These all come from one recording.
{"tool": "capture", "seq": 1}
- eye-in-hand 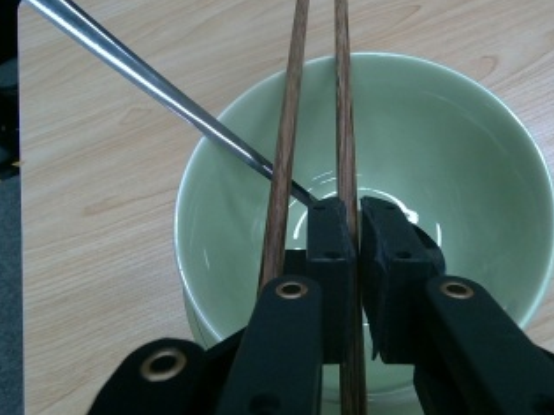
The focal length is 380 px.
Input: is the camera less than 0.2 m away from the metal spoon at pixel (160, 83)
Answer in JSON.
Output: {"value": true}
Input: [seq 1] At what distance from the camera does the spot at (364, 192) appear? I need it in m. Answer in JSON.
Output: {"value_m": 0.186}
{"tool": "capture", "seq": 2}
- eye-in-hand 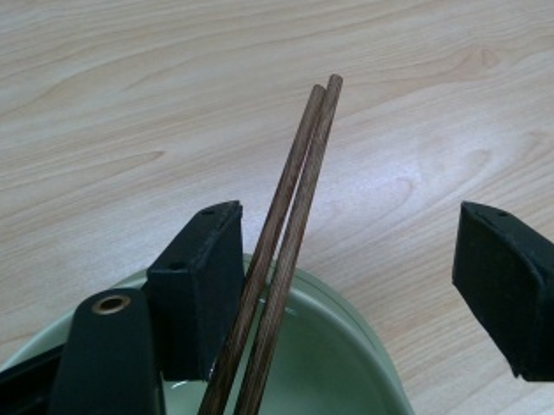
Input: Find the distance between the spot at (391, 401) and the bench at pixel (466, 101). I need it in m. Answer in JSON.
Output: {"value_m": 0.182}
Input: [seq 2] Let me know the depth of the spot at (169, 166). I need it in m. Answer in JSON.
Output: {"value_m": 0.201}
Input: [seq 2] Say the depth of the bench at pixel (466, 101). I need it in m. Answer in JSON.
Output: {"value_m": 0.213}
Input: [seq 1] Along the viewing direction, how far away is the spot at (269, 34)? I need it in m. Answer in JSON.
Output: {"value_m": 0.262}
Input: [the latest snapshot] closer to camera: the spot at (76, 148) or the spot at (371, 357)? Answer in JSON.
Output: {"value": "spot at (371, 357)"}
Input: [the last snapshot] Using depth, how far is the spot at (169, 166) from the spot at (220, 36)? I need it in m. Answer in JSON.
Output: {"value_m": 0.091}
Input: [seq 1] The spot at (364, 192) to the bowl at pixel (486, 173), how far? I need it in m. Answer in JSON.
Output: {"value_m": 0.062}
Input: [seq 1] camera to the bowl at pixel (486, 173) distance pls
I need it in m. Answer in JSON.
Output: {"value_m": 0.135}
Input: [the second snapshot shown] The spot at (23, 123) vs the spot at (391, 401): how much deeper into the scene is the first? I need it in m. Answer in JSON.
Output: {"value_m": 0.115}
